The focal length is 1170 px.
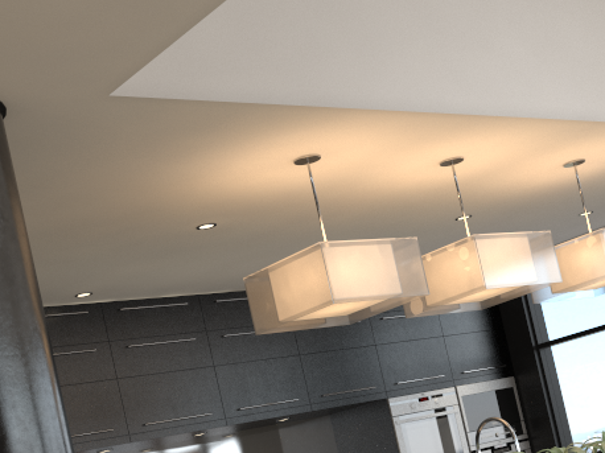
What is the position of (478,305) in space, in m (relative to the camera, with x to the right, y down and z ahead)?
(0.90, 0.40, 5.93)

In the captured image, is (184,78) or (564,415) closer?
(184,78)

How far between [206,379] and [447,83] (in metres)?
3.23

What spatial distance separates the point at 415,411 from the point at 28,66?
5528 mm

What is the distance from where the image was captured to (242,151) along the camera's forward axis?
15.9 ft

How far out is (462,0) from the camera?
5.21 metres

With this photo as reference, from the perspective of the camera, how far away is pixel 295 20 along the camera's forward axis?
4.55 meters

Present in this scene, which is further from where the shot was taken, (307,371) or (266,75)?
(307,371)

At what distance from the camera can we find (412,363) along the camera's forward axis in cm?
867

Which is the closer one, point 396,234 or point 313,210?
point 313,210

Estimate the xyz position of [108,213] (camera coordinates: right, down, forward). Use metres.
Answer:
(-0.86, -0.05, 5.33)

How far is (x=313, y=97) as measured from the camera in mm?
4495

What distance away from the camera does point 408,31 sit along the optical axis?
4.93m

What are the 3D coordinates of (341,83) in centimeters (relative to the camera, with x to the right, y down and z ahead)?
(15, -54, 461)

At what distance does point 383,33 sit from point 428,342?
172 inches

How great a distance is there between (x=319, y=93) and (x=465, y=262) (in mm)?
1217

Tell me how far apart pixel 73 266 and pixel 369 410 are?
3.14 m

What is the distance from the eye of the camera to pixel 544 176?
256 inches

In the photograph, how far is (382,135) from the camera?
5.04 metres

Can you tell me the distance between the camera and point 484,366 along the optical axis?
9.13 m

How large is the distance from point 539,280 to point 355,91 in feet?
4.67

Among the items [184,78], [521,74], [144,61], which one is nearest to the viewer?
[144,61]

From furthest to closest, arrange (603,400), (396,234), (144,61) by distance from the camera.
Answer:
(603,400) > (396,234) > (144,61)
